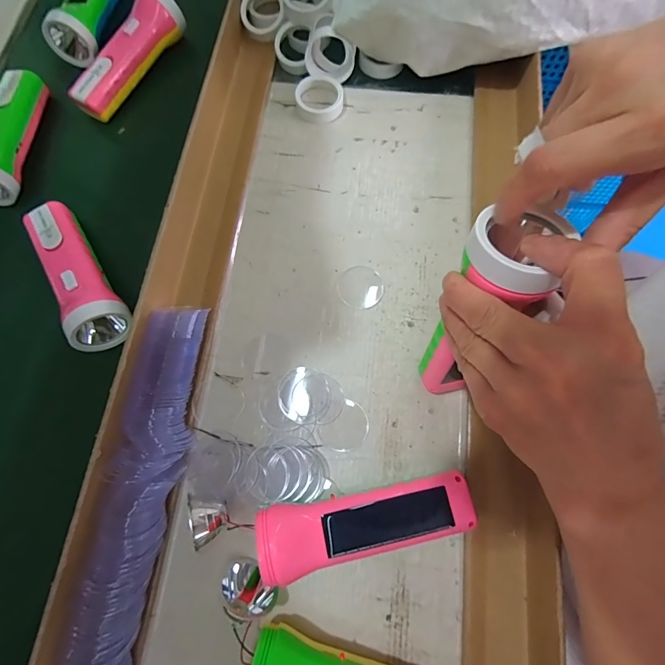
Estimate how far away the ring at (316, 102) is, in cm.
40.4
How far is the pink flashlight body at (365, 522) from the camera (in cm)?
27.1
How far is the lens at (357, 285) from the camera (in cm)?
34.8
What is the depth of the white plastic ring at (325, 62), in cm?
40.2
